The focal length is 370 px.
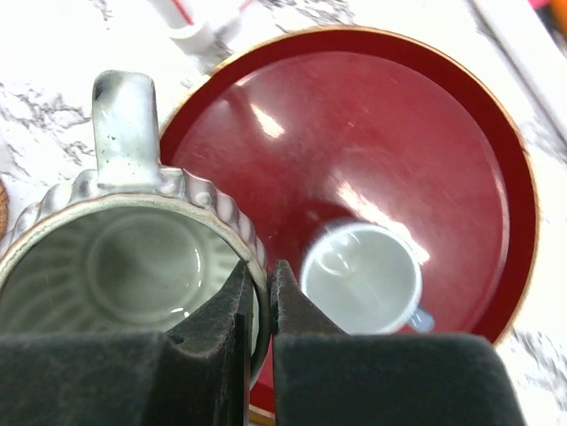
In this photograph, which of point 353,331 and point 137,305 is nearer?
point 137,305

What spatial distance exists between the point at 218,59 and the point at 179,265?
192 mm

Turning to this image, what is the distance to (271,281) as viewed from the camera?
126 mm

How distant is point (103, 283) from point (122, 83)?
0.271ft

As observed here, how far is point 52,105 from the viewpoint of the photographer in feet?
0.960

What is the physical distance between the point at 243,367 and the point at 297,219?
20.9cm

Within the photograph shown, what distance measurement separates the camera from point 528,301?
1.008 feet

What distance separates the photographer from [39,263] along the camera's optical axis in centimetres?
12.4

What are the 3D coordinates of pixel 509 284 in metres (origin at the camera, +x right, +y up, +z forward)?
(0.179, -0.057, 0.291)

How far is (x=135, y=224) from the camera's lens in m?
0.146

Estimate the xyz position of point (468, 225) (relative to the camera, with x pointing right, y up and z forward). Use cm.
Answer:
(14.9, -1.0, 29.8)

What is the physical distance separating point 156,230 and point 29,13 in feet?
0.836

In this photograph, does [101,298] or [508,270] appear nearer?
[101,298]

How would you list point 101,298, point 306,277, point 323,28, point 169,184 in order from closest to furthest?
point 169,184 < point 101,298 < point 306,277 < point 323,28

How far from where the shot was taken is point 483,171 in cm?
29.2

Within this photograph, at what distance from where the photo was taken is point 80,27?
28.6cm

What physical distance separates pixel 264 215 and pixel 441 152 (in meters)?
0.147

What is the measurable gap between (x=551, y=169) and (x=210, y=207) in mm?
297

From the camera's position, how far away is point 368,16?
0.928 ft

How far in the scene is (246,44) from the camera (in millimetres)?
286

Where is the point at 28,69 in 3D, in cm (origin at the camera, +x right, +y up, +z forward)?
(-20.1, 11.2, 29.0)

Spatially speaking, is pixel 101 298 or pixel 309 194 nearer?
pixel 101 298

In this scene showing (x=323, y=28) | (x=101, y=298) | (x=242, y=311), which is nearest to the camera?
(x=242, y=311)
